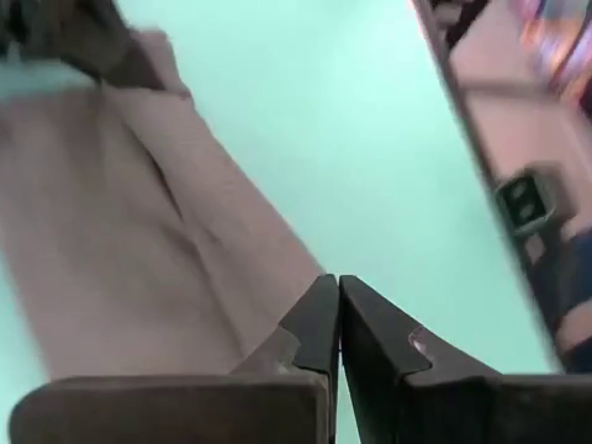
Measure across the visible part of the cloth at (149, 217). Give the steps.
Actual span ≈ 14.4 cm
Edge pixels: (11, 274), (246, 178)
Span in pixels = √((246 - 11)² + (274 - 178)²) = 254 px
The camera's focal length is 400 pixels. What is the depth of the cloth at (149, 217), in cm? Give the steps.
Distance = focal length · actual span / span in pixels = 400 · 14.4 / 254 = 22.7 cm
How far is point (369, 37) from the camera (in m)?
0.384
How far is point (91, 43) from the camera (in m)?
0.223
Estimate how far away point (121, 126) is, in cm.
26.8
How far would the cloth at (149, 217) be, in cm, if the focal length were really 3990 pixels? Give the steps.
Distance = focal length · actual span / span in pixels = 3990 · 14.4 / 254 = 226.2 cm
